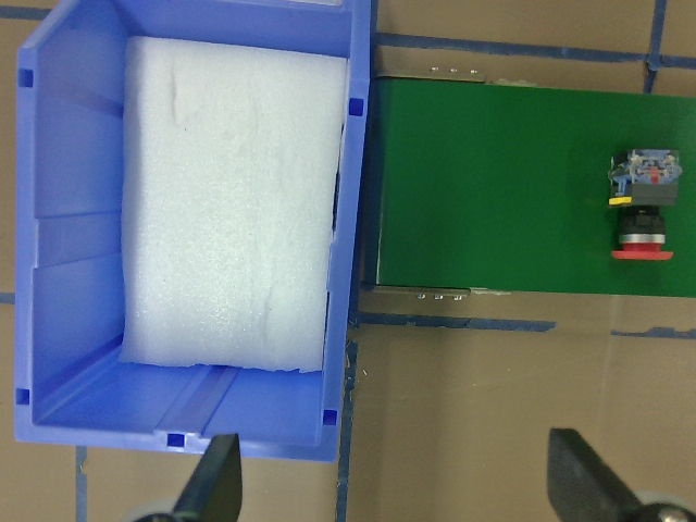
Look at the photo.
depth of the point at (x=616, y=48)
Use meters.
The point at (x=616, y=48) sits about 0.431 meters away.
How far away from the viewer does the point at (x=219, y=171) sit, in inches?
The camera is 15.7 inches from the point at (x=219, y=171).
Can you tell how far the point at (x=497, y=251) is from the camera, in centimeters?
About 37.3 centimeters from the camera.
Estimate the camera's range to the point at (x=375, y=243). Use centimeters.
I'd estimate 37.1 centimeters.
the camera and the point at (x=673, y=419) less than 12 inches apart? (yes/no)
No
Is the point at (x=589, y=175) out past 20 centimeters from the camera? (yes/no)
Yes
